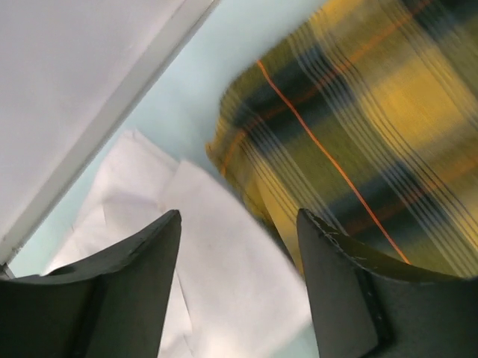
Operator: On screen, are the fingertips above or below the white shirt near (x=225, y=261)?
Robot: above
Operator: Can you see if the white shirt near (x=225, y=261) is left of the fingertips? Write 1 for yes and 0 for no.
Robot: 1
